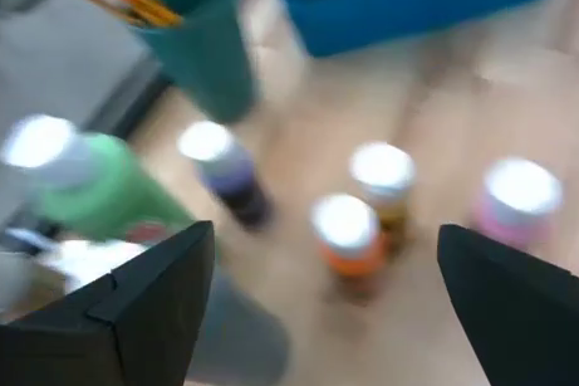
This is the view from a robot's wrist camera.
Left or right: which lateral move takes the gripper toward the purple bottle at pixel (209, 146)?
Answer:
left
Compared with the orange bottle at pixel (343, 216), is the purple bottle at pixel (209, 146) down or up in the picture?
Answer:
up
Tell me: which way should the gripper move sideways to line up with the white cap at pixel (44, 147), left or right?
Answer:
left
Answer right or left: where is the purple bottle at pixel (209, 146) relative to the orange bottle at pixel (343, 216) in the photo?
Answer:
left
